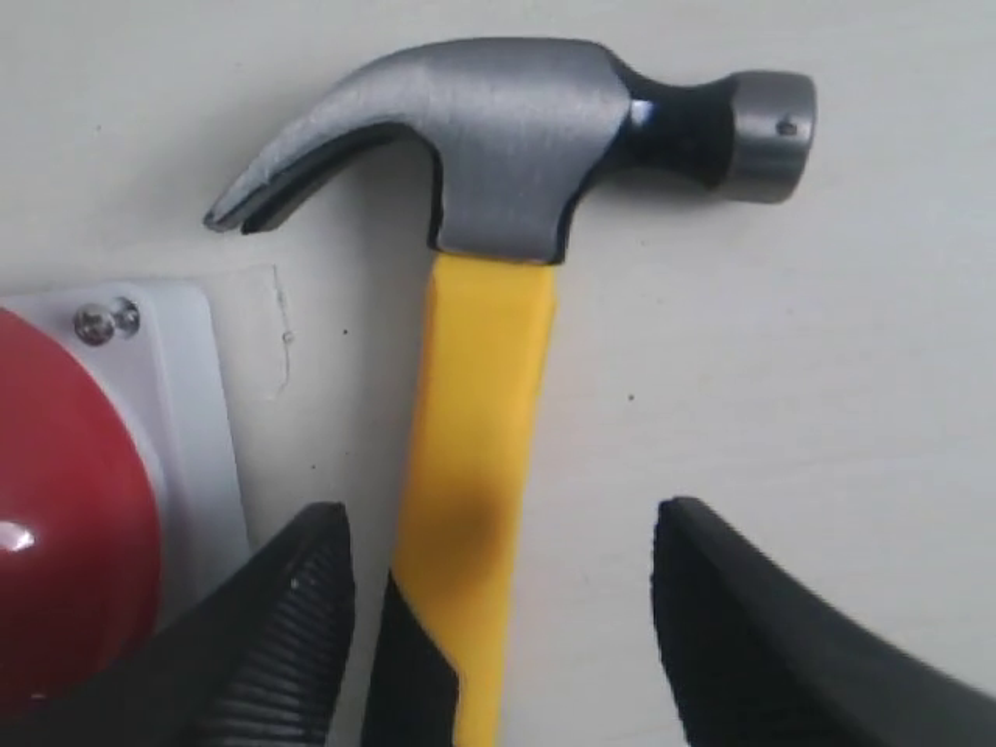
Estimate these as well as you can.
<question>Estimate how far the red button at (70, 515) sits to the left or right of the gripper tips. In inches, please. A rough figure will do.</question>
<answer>left 3 in</answer>
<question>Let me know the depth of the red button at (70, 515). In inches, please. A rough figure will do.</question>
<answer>around 5 in</answer>
